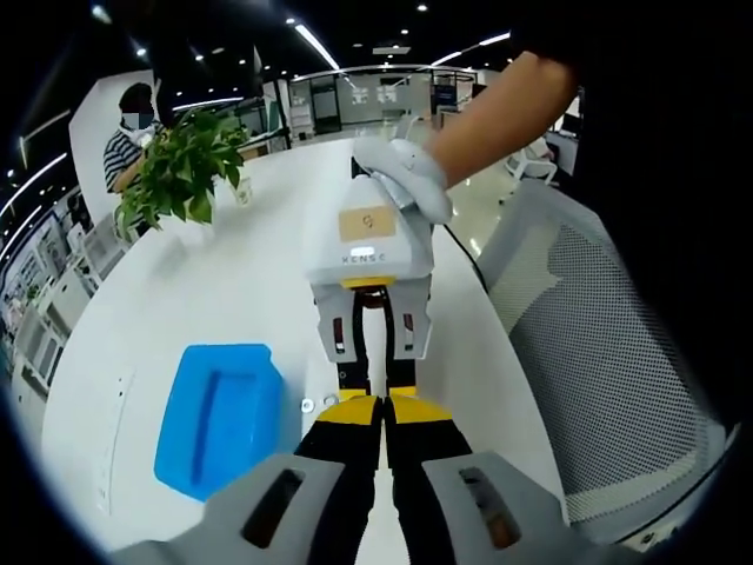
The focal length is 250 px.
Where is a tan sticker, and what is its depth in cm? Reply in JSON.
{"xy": [361, 223], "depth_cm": 10.8}
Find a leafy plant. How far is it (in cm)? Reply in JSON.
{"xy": [192, 153], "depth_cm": 35.6}
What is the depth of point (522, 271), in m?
0.309
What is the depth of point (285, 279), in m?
0.383
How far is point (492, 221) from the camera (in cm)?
203.7
